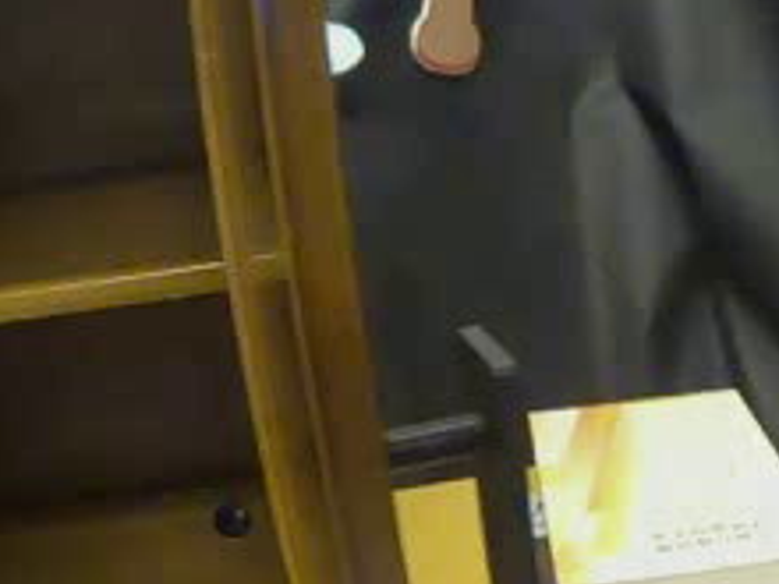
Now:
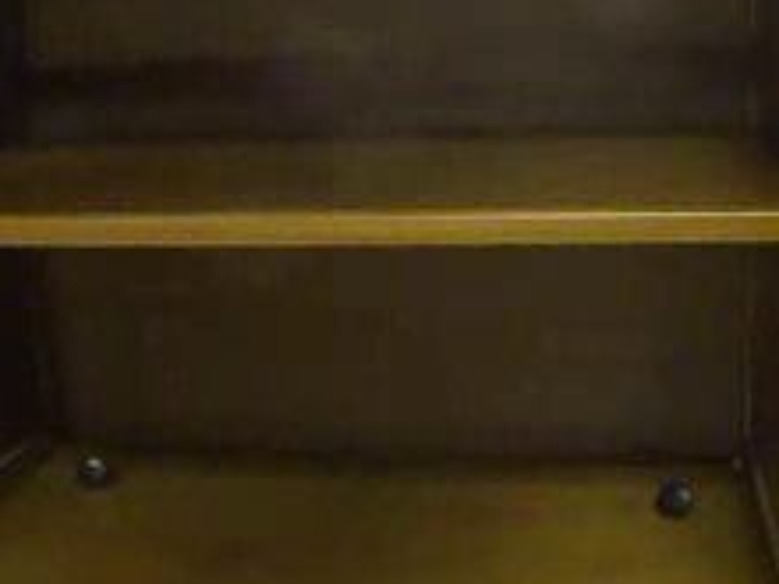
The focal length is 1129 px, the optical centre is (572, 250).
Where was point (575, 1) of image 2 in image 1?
[46, 55]
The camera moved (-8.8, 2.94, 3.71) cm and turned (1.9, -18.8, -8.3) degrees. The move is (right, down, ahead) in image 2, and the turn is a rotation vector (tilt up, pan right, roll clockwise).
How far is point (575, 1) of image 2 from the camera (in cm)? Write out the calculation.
Same point in image 1: (46, 55)
Lens distortion: too large to triangulate
Estimated depth ≈ 71.3 cm
